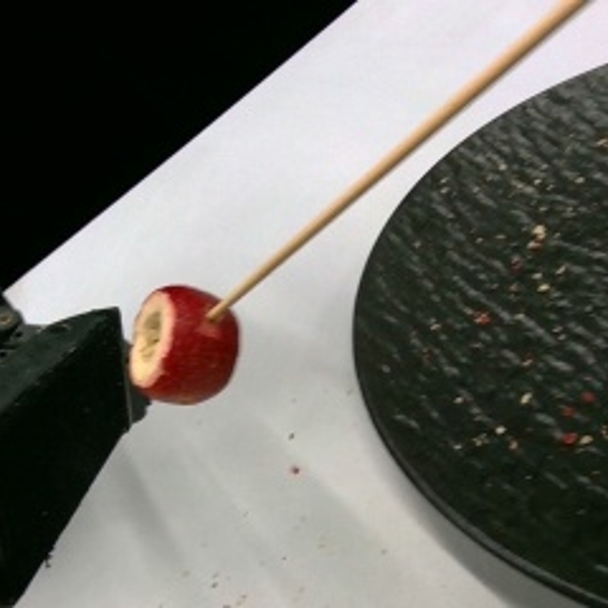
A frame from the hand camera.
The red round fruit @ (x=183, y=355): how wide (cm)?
2.9cm

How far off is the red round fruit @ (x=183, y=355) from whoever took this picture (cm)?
14.2cm

